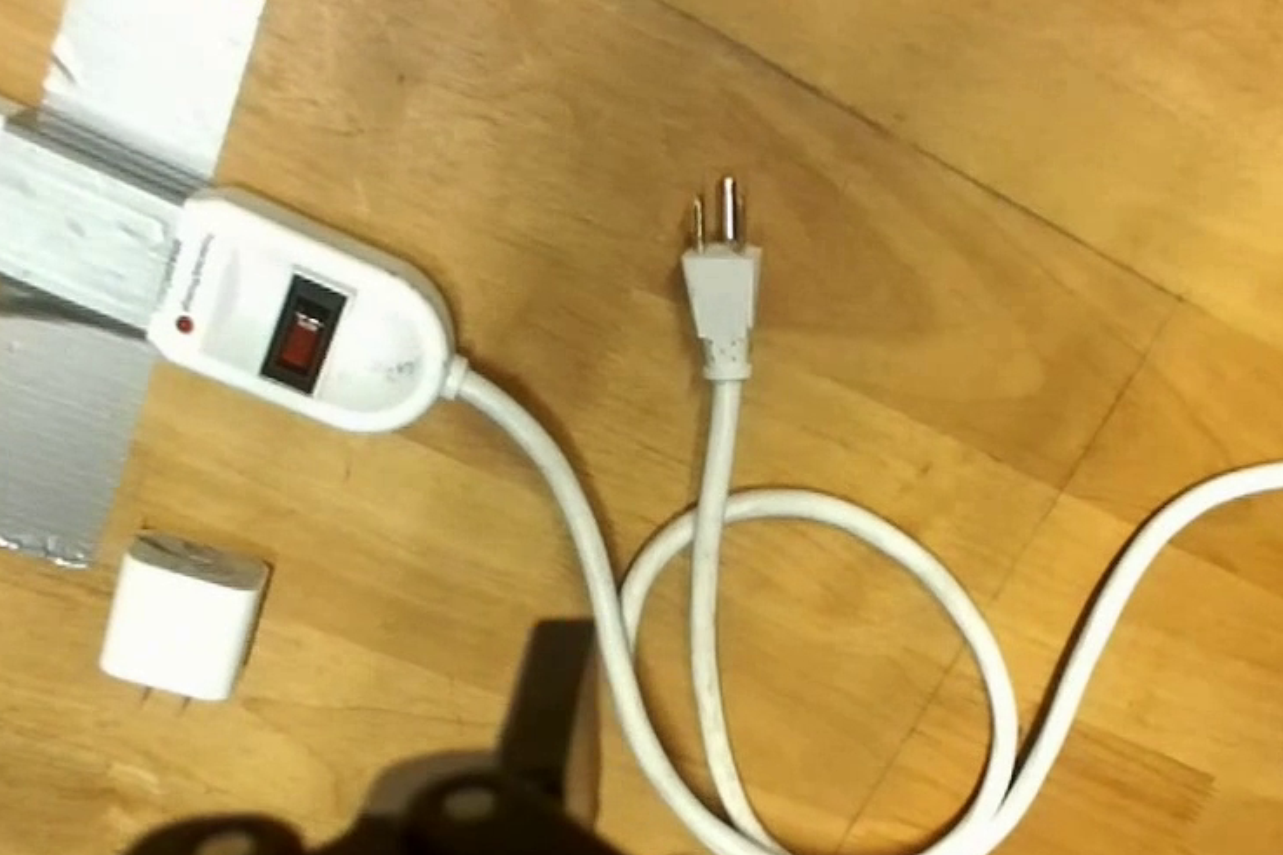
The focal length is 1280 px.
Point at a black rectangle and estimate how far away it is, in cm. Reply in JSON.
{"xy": [303, 328], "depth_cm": 35.6}
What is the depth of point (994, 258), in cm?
40.8
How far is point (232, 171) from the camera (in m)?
0.37
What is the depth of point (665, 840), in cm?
48.8
